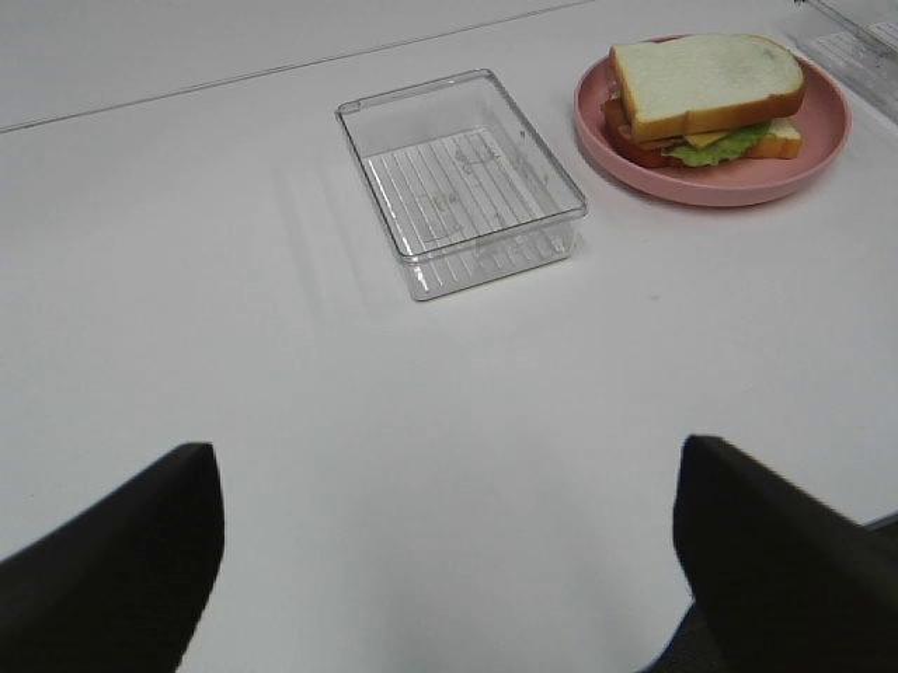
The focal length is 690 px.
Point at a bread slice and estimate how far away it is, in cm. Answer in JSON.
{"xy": [712, 80], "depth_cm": 52.2}
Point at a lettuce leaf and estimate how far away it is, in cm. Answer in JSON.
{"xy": [744, 139], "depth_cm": 52.7}
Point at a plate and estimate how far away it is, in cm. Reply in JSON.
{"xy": [744, 181], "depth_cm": 52.9}
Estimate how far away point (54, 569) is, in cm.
7.8
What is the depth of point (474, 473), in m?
0.389
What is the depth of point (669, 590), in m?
0.343
